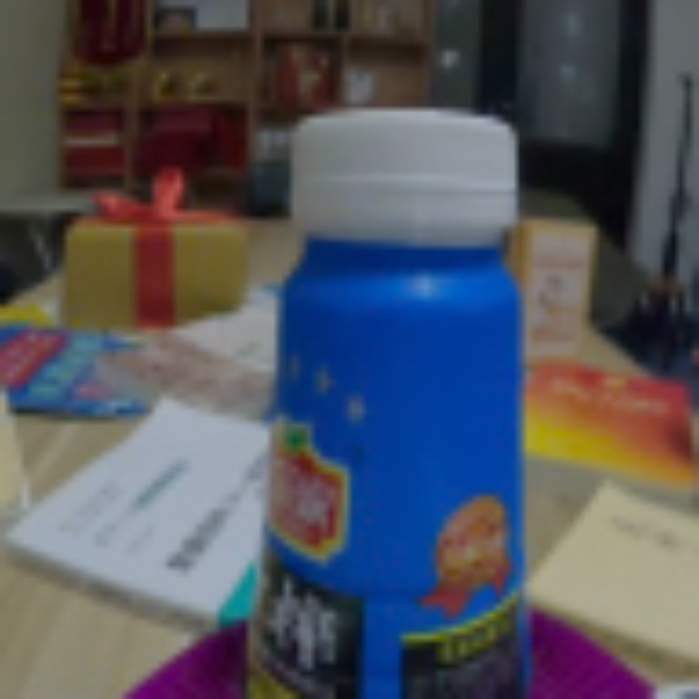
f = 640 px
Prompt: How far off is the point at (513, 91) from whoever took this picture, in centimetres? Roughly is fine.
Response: 312 centimetres

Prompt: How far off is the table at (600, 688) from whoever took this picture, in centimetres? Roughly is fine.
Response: 10 centimetres

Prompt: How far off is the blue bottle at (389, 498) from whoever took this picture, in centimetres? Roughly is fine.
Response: 9 centimetres

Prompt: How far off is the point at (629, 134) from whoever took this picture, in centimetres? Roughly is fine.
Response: 318 centimetres

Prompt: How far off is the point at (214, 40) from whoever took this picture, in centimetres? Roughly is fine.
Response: 284 centimetres

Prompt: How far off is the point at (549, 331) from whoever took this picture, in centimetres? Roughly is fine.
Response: 68 centimetres

